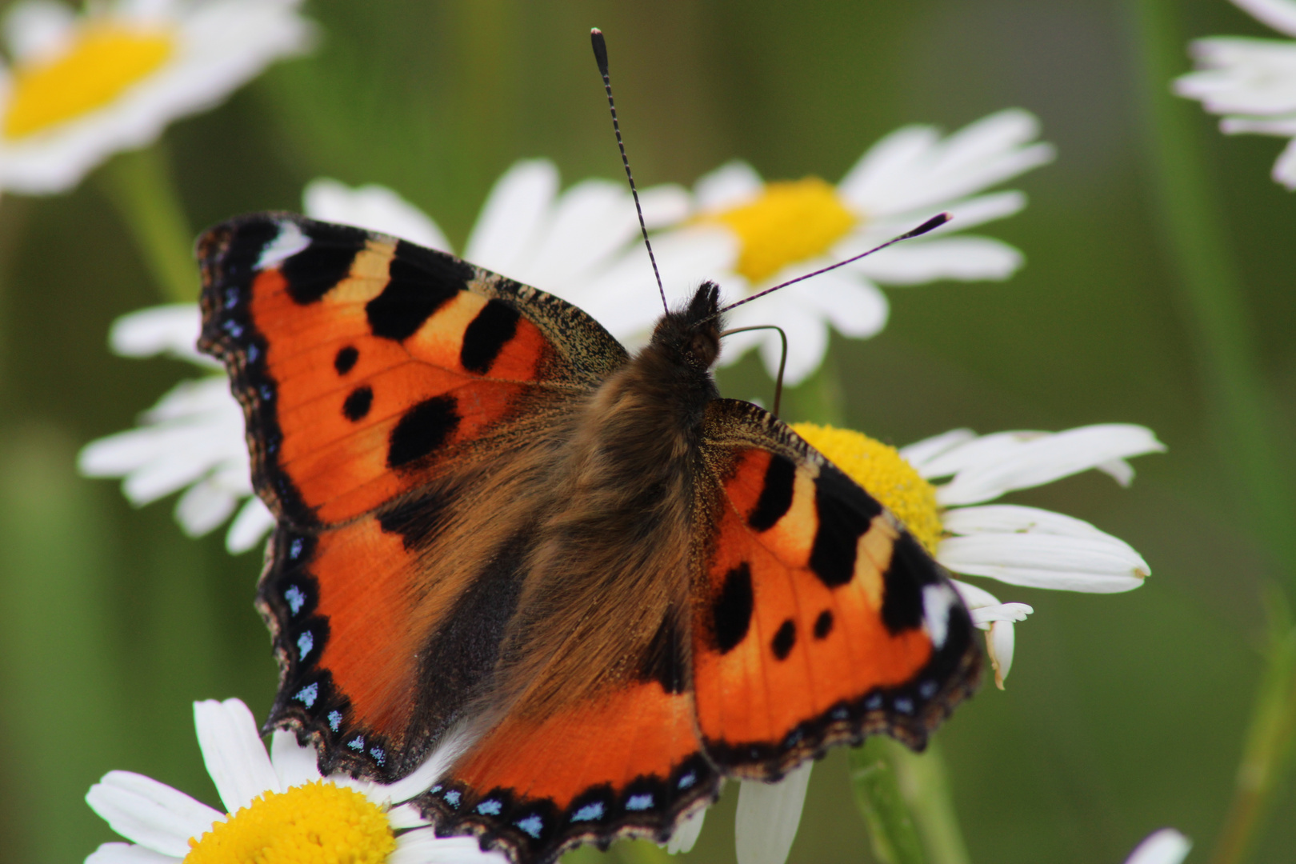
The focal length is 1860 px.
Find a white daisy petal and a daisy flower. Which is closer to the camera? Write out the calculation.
White daisy petal: pixel (1046, 460), depth ≈ 9.3 cm
Daisy flower: pixel (499, 242), depth ≈ 12.2 cm
Depths: 9.3 < 12.2
Closer to the camera: white daisy petal
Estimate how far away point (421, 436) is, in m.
0.093
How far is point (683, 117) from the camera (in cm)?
15.9
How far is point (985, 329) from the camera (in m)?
0.151
